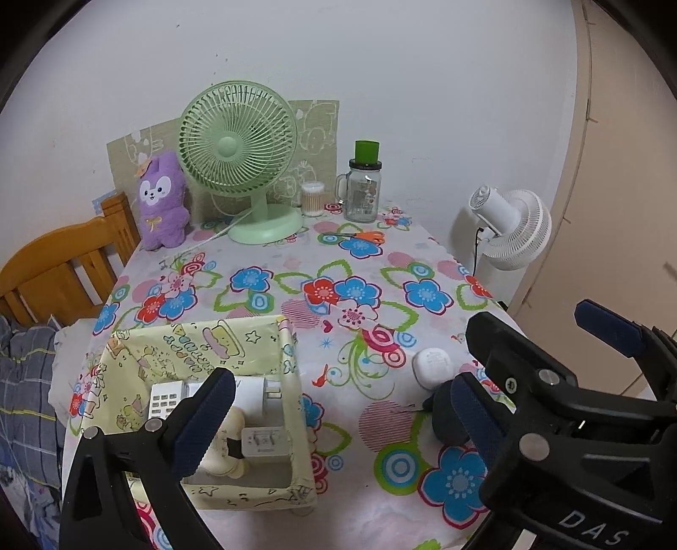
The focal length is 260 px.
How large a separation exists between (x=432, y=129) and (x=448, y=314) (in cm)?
56.3

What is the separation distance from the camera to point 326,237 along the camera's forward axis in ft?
1.729

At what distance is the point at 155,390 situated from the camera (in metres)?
0.223

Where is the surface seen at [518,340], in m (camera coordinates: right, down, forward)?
(0.059, 0.015, 0.071)

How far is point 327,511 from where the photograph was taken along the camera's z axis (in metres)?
0.175

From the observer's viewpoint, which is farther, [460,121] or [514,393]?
[460,121]

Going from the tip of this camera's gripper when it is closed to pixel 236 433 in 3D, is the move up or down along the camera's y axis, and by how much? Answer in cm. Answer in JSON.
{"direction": "down", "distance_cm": 8.2}

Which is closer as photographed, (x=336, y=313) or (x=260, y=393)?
(x=260, y=393)

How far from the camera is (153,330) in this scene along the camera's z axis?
0.202m

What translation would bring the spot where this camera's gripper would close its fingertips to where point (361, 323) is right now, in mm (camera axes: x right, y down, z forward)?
(28, 3, 220)

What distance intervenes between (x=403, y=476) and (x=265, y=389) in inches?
6.38

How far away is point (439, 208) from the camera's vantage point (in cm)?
78.8

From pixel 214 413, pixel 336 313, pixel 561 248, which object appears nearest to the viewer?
pixel 214 413

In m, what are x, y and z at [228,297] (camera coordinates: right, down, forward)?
(-0.175, 0.003, 0.379)

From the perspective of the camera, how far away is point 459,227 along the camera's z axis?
0.862m

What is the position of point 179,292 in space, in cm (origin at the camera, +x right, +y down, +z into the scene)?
(-27.8, -0.6, 38.7)

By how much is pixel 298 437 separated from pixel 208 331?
0.128 meters

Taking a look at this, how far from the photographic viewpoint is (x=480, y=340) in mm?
90

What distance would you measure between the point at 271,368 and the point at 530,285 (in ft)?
4.532

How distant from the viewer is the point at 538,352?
63 mm

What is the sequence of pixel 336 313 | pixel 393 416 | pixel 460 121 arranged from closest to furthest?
pixel 393 416 → pixel 336 313 → pixel 460 121

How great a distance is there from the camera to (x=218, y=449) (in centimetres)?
18.2

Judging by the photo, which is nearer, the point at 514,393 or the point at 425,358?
the point at 514,393

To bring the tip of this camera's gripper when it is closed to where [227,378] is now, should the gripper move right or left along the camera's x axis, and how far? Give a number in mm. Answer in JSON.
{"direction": "left", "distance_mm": 49}

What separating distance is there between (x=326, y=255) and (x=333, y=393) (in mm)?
273

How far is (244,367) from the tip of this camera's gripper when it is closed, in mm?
157

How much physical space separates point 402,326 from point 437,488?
0.216m
